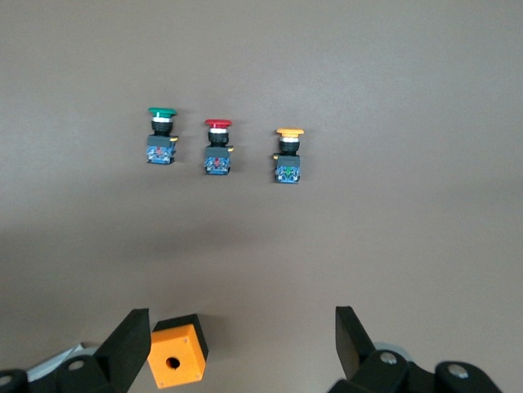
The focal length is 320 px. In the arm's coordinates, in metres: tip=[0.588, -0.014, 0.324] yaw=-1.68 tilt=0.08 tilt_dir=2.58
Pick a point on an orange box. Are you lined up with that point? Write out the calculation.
Orange box: pixel (176, 359)
Going straight down, the gripper lands at: (261, 196)
Gap right in the picture ≈ -0.135 m
Gap up in the picture ≈ -0.250 m
Picture right, in the arm's axes = (cos(yaw), sin(yaw)) = (cos(-1.68), sin(-1.68)) = (-0.109, -0.994)
Picture up, in the arm's axes = (-sin(yaw), cos(yaw)) = (0.994, -0.109)
Move = gap right * picture right + gap up * picture up = -0.135 * (-0.109, -0.994) + (-0.250) * (0.994, -0.109) = (-0.234, 0.161) m
Target = tip + move = (0.588, -0.014) + (-0.234, 0.161) = (0.354, 0.147) m
Length of the move = sqrt((-0.234)^2 + 0.161^2) = 0.284 m
Lined up (within 0.02 m)? 0.284 >= 0.02, so no
